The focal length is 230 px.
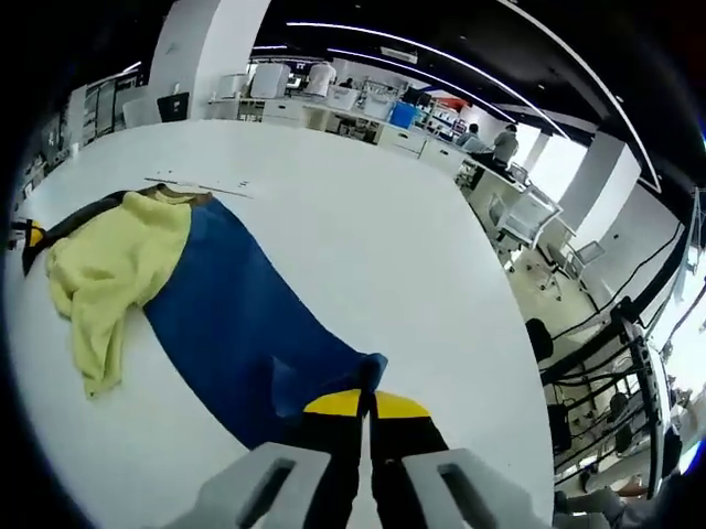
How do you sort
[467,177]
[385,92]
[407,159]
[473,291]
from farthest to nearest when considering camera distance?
[385,92] → [467,177] → [407,159] → [473,291]

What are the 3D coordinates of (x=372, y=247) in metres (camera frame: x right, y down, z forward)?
(0.010, -0.046, 0.303)

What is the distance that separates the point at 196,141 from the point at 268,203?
47.9 centimetres

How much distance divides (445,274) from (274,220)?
0.244 meters

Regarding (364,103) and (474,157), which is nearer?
(364,103)

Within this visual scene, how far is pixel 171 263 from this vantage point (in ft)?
0.595

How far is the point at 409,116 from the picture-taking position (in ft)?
5.672

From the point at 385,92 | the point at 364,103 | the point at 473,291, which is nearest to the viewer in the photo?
the point at 473,291

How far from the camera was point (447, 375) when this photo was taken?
200 mm

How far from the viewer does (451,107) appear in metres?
4.372

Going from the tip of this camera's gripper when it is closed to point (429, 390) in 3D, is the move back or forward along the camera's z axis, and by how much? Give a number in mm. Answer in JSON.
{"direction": "forward", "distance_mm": 57}

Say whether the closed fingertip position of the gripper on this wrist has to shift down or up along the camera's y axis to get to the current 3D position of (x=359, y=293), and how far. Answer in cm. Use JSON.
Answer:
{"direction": "up", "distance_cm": 4.4}

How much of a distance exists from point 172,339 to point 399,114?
2.322m

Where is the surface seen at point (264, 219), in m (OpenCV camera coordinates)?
(-0.133, -0.084, 0.280)

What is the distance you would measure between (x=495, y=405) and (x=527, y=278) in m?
2.798

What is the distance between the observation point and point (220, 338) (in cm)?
15.7

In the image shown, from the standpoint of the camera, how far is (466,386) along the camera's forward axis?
0.195 metres

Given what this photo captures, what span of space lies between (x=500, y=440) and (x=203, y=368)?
0.269m

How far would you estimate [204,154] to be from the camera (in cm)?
39.1

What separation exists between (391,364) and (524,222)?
2.195 meters

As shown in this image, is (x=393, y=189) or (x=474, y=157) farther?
(x=474, y=157)

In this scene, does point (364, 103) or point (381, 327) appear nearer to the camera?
point (381, 327)

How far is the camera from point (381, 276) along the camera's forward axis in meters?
0.269

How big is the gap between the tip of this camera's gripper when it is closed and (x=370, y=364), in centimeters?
1.4

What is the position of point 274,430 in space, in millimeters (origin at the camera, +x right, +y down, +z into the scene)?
(-61, 99, 125)

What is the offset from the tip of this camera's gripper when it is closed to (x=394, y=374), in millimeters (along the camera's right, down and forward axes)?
(14, 23, 60)

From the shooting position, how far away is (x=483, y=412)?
0.585 ft
